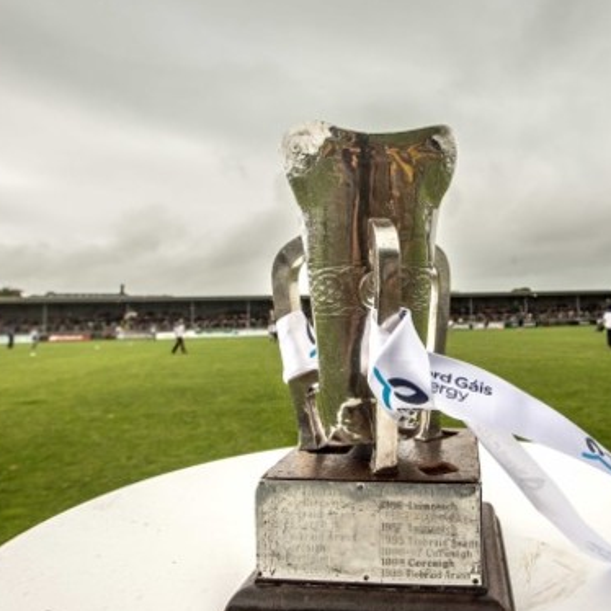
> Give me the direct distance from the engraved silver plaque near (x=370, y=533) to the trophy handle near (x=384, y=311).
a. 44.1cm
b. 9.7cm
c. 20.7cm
c
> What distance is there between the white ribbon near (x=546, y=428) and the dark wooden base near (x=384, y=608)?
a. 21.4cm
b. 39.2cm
a
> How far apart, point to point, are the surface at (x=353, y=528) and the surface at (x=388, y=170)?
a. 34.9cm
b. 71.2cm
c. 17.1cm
a
